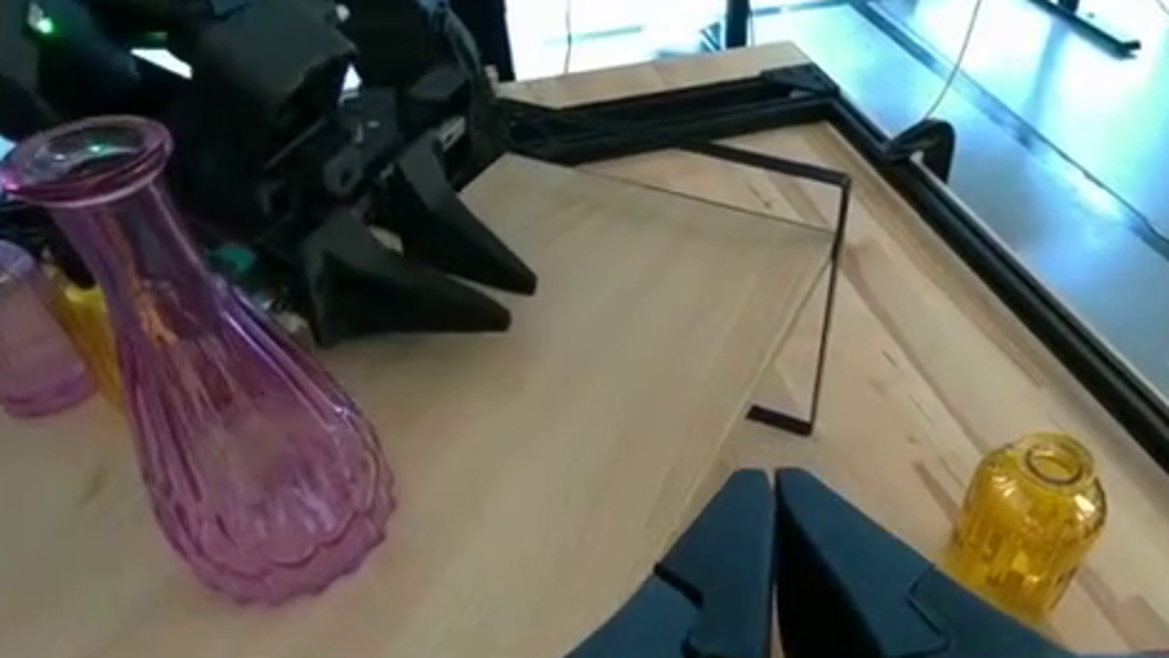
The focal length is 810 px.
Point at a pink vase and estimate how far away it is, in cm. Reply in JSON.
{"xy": [267, 477], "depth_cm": 23.6}
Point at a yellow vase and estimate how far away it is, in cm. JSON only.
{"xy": [1033, 519], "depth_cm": 36.3}
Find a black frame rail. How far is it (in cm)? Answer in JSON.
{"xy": [676, 120], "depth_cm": 76.7}
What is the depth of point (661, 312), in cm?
36.1
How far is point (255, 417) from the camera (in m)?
0.231
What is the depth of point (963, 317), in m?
0.580
